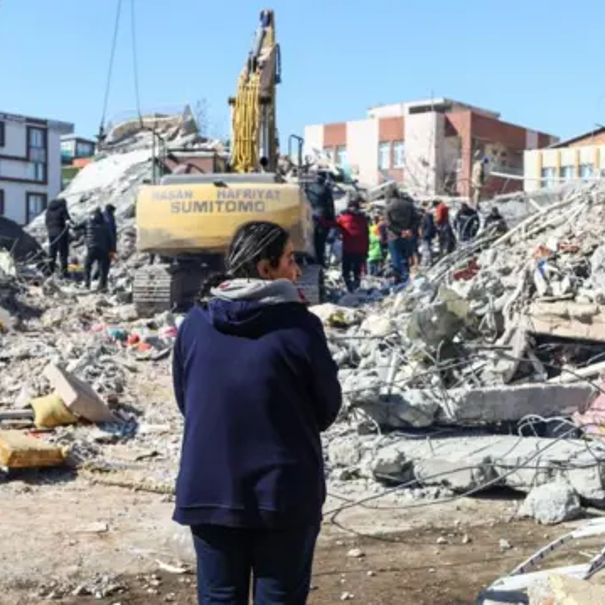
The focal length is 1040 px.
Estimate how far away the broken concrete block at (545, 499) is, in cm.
538.3
